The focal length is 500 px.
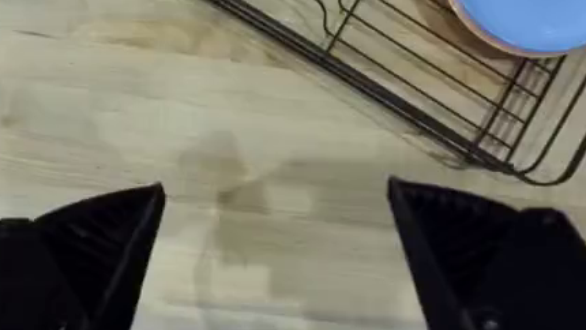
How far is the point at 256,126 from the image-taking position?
465mm

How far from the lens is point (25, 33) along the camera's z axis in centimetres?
44.9

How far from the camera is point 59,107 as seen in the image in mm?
448

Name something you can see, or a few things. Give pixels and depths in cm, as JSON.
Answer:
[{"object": "rack", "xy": [345, 11], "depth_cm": 47.7}]

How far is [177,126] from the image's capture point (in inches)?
18.02

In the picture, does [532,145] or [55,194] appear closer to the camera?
[55,194]

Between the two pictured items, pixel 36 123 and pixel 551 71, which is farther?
pixel 551 71

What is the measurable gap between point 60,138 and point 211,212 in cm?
15.4

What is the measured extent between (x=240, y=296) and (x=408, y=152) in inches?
8.10

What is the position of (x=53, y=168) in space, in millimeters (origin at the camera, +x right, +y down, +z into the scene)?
(-218, 3, 445)

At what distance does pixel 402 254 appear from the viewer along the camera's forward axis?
471 millimetres

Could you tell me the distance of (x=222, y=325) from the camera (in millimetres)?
454

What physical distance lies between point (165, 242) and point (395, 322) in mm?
224

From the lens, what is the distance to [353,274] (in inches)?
18.36

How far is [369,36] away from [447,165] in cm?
14.4

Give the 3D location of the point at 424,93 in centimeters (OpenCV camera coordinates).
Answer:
(12.5, -6.8, 47.9)

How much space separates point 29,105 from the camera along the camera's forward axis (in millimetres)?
446
